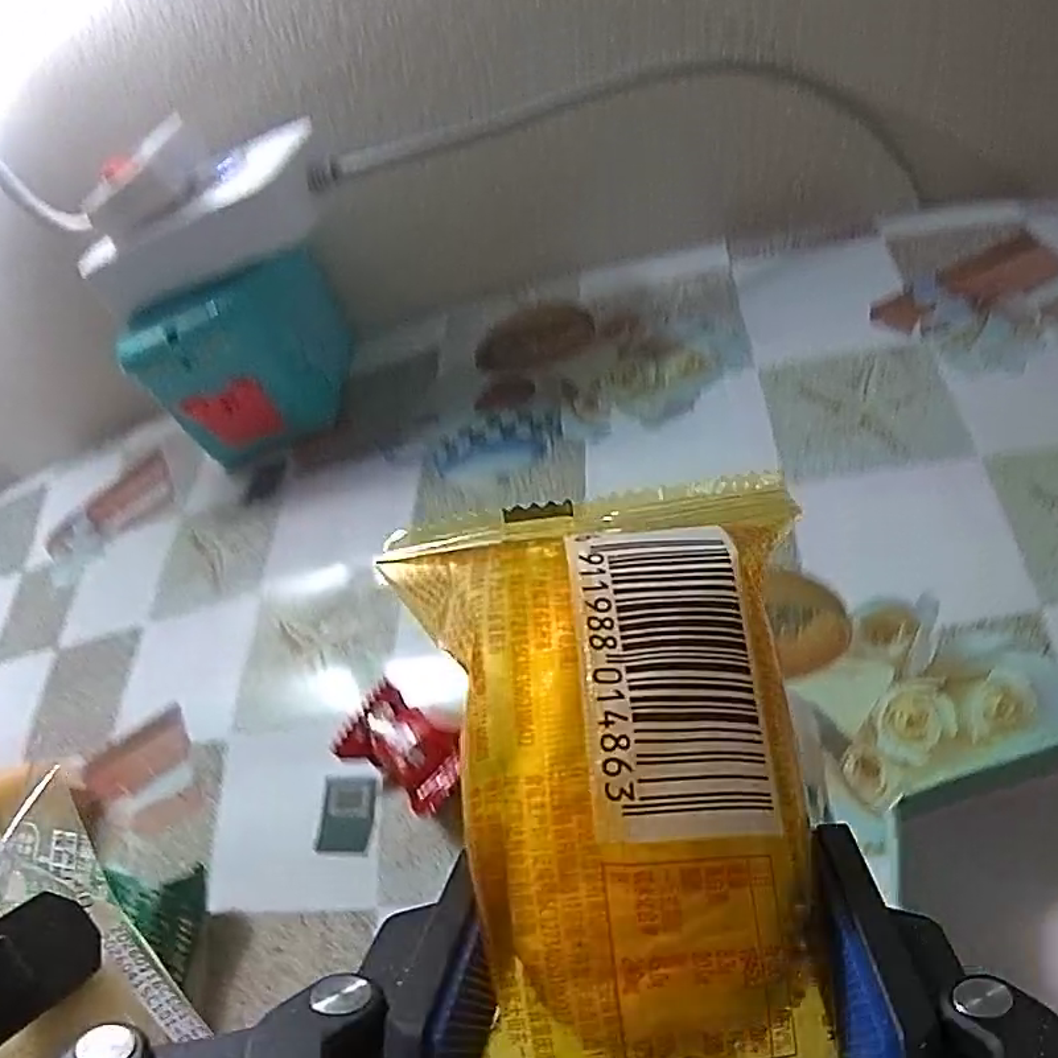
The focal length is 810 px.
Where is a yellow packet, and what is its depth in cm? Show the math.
Pixel: (633, 797)
Edges: (467, 836), (804, 806)
Span in pixels = sqrt((804 - 467)^2 + (836 - 806)^2) = 338 px
Real span ≈ 4.4 cm
Depth = focal length * real span / span in pixels = 810 * 4.4 / 338 = 10.5 cm
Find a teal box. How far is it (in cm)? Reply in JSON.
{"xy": [243, 355], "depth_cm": 28.3}
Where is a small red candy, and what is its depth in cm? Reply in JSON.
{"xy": [412, 749], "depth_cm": 21.9}
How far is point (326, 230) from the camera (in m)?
0.317
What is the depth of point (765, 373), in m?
0.289
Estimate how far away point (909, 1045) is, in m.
0.070
